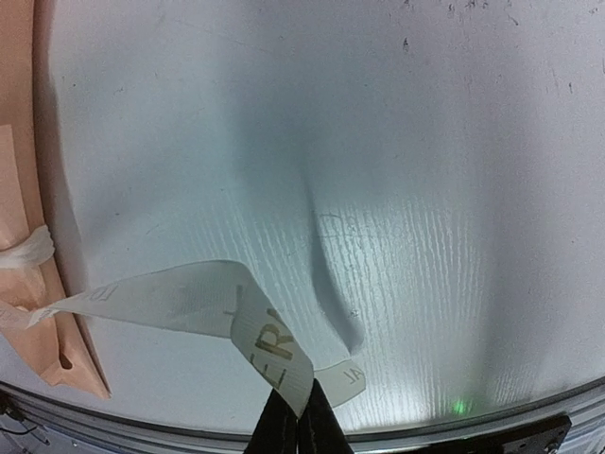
Find the distance between the paper seen at (19, 189) and the camera. 0.165 m.
Tell me how far into the scene point (472, 54) sits, measured from the camera. 0.125 m.
What distance separates point (202, 93) from the camera? 0.154 m.
